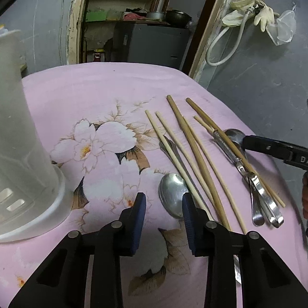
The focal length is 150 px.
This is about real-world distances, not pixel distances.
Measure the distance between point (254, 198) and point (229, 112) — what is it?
182 millimetres

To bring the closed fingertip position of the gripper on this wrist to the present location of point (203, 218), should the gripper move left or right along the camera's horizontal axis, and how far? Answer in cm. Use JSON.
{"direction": "right", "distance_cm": 2.4}

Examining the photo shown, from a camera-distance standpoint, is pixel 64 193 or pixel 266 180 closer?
pixel 64 193

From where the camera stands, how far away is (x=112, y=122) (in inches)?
6.91

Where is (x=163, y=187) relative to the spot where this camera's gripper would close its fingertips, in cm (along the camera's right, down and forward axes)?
(0.2, -0.9, 0.2)

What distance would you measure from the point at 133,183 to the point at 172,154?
0.06 metres

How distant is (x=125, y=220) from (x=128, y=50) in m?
1.10

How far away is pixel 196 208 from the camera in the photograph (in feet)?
0.31

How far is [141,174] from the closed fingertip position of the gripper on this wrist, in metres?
0.03

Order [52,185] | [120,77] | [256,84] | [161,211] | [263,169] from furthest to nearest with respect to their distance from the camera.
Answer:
[256,84], [120,77], [263,169], [161,211], [52,185]

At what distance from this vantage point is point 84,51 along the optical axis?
43.17 inches

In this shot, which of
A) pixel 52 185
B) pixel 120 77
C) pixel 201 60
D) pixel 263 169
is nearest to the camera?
pixel 52 185

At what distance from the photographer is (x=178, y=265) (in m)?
0.09

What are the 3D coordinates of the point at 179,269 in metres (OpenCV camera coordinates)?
(0.019, 0.091, 0.088)

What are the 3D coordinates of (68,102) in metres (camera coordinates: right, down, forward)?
(-0.131, -0.080, 0.185)

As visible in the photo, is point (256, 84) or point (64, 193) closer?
point (64, 193)

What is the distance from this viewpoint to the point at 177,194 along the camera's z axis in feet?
0.42

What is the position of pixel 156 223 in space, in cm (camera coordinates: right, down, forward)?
(0.1, 5.8, 11.1)

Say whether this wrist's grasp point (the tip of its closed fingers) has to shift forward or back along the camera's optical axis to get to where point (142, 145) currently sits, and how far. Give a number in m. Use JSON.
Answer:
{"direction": "forward", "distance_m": 0.036}

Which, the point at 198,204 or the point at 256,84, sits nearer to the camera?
the point at 198,204

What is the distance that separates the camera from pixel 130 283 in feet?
0.24

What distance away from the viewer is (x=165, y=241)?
10.2 centimetres

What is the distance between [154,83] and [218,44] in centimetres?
73.9

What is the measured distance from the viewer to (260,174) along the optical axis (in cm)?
16.2

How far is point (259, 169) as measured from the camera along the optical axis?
169mm

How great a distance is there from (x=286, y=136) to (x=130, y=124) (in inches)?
27.90

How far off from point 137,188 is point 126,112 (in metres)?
0.11
